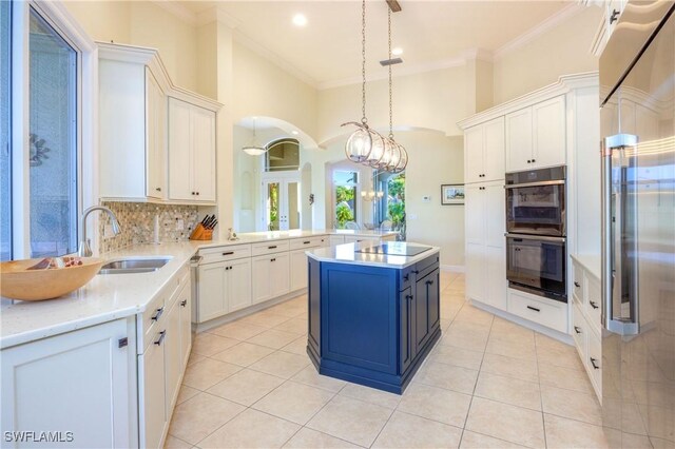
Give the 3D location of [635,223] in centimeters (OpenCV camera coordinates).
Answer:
(110, 0, 123)

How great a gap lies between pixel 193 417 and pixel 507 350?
2675 millimetres

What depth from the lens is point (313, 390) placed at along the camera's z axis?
2.39 meters

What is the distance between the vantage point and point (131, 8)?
347 centimetres

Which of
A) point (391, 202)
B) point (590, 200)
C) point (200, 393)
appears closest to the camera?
point (200, 393)

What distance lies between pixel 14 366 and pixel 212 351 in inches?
86.3

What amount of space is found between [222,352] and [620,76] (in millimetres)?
3286

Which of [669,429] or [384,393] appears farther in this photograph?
[384,393]

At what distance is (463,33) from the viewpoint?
14.4 ft

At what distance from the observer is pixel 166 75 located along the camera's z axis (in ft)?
10.3

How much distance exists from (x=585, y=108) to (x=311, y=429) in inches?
142

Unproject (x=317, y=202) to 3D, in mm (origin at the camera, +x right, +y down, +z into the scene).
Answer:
(-490, -543, 8336)

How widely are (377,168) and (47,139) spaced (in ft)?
8.70

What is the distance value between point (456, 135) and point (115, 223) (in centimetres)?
482

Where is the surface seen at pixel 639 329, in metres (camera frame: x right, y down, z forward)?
(1.09, 0.38, 1.20)

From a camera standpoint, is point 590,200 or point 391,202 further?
point 391,202

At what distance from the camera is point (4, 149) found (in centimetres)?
175

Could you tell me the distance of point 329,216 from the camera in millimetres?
8367

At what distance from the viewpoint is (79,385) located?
1146mm

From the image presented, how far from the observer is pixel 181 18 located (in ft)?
13.0

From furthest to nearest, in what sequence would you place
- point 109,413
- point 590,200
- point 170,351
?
point 590,200 → point 170,351 → point 109,413

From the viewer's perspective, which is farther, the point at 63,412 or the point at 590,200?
the point at 590,200

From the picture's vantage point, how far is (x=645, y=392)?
1153 mm
